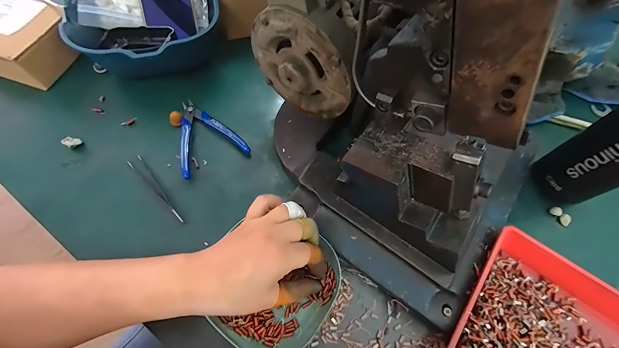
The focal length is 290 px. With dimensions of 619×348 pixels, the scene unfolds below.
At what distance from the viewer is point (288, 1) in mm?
256

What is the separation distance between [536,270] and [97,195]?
530mm

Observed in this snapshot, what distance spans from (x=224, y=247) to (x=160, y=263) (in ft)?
0.191

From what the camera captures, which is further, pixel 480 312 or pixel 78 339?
pixel 480 312

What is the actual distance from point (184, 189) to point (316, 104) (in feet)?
0.657

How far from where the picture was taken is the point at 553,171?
0.370 metres

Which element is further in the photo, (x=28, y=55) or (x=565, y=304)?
(x=28, y=55)

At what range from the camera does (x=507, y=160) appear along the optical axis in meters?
0.371

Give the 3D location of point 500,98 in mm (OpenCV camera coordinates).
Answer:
(105, -42, 161)

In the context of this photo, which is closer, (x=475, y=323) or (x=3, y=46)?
(x=475, y=323)

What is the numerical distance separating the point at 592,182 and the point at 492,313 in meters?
0.204

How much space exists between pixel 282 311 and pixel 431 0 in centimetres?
29.9

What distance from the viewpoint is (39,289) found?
0.789 feet

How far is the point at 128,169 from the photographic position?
374 millimetres

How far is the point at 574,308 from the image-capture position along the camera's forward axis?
32.3 centimetres

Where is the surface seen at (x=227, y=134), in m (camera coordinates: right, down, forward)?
(-0.110, -0.053, 0.392)

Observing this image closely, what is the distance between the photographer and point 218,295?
25.0cm

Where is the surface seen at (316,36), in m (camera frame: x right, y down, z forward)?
(0.006, -0.122, 0.258)

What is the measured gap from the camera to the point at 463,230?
28.1 centimetres

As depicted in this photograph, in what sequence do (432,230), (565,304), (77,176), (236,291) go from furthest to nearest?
1. (77,176)
2. (565,304)
3. (432,230)
4. (236,291)

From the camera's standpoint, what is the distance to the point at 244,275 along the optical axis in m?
0.251

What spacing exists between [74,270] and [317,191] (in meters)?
0.240

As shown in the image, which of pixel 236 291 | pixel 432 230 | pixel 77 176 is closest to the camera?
pixel 236 291
